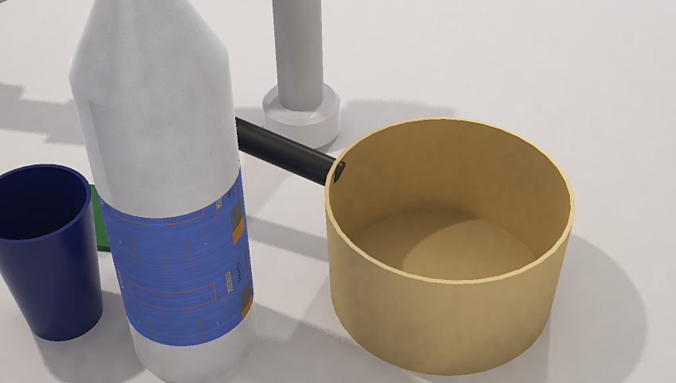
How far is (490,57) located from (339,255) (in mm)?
383

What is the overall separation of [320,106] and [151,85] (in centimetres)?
34.2

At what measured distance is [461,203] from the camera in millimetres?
751

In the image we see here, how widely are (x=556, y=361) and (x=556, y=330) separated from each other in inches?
1.11

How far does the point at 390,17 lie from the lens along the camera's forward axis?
989mm

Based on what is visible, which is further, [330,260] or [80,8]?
[80,8]

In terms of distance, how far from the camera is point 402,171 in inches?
28.67

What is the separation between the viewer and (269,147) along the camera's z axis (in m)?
0.671

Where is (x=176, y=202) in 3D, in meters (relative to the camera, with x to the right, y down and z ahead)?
(-0.091, 0.006, 0.531)

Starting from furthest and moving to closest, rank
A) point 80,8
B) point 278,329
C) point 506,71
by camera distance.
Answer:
point 80,8 → point 506,71 → point 278,329

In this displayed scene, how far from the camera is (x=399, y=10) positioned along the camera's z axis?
3.279ft

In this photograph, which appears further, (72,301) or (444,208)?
(444,208)

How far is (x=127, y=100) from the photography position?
485 millimetres

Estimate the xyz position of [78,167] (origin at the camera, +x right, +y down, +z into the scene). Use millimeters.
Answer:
(-225, -21, 813)

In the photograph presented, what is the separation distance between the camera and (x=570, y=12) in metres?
0.993

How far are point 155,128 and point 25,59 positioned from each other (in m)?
0.503

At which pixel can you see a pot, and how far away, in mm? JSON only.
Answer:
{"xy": [437, 229], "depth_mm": 744}

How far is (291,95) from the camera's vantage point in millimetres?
800
